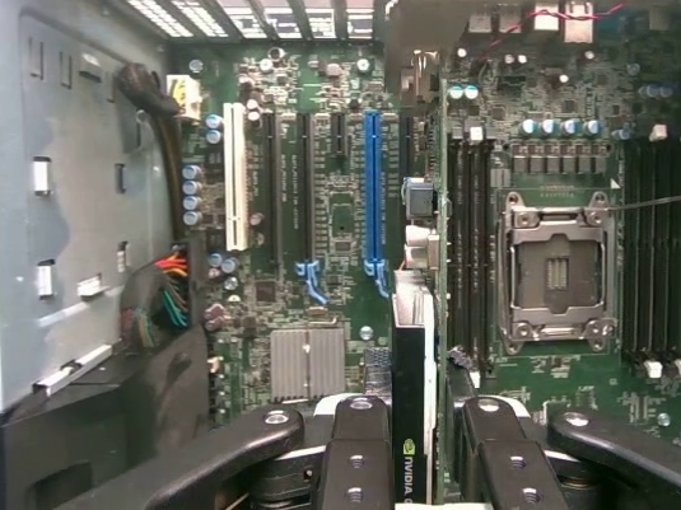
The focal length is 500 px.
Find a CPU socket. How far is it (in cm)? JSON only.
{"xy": [555, 249], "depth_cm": 31.5}
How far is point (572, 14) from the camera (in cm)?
28.2
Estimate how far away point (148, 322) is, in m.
0.238
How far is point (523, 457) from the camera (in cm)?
8.5
